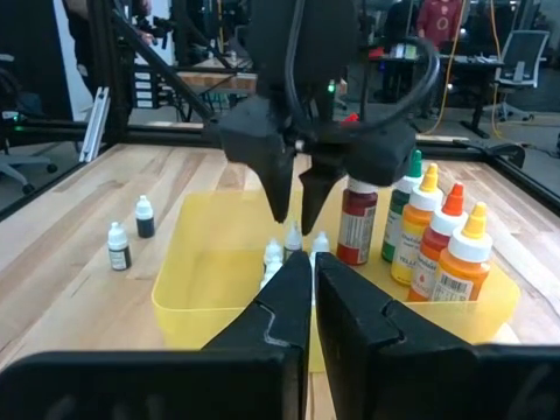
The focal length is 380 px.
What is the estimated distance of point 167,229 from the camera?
457 mm

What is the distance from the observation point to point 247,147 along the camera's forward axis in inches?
10.53

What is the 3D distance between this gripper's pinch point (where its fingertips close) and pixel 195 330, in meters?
0.158

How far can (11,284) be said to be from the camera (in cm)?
35.1

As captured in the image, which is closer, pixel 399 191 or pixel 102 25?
pixel 399 191

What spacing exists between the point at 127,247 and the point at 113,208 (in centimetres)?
14.5

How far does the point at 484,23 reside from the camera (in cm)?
389.3

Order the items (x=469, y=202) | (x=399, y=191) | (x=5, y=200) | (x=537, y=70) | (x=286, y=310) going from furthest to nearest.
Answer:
(x=537, y=70) → (x=5, y=200) → (x=469, y=202) → (x=399, y=191) → (x=286, y=310)

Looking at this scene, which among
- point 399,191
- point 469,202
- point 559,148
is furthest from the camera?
point 559,148

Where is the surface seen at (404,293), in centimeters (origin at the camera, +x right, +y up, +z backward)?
(11.8, -7.9, -36.1)

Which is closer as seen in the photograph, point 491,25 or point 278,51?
point 278,51

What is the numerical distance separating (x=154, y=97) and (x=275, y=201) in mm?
1660

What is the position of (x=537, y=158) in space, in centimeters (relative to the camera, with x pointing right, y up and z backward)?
(253.7, 51.2, -369.8)

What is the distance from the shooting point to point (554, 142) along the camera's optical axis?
4140 mm

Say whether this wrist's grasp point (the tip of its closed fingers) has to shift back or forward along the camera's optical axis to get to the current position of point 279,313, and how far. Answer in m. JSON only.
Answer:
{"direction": "back", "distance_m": 0.039}

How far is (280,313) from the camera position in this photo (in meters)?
0.070

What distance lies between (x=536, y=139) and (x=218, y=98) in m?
4.114

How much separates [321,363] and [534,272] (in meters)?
0.276

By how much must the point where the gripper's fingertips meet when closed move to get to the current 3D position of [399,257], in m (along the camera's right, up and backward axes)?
(0.105, -0.028, -0.258)

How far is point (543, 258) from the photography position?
0.430m

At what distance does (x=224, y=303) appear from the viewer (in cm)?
34.0

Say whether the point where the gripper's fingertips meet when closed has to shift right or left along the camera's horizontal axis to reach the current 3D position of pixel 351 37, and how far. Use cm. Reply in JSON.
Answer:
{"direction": "right", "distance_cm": 3.0}

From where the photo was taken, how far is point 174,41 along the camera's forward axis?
2.307m

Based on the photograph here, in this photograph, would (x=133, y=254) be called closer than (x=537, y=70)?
Yes

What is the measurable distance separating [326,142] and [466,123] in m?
5.106

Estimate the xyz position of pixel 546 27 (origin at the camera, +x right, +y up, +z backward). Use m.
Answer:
(2.887, 1.976, -4.043)

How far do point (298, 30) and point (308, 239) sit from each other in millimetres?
255
